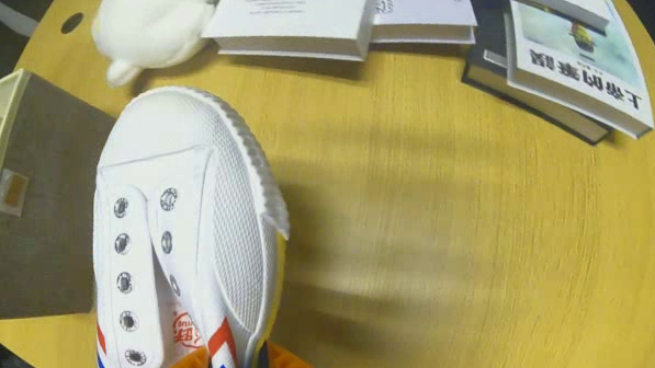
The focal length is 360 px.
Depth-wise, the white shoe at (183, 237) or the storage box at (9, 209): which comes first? The white shoe.
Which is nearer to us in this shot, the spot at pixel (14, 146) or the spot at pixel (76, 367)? The spot at pixel (14, 146) is nearer.
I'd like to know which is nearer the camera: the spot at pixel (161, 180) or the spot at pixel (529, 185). That's the spot at pixel (161, 180).
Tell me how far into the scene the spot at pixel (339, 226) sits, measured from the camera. Around 330 millimeters.
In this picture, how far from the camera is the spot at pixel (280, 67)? 389 millimeters or so.
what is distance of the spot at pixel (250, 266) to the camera It's roughly 121 millimeters from the lens.
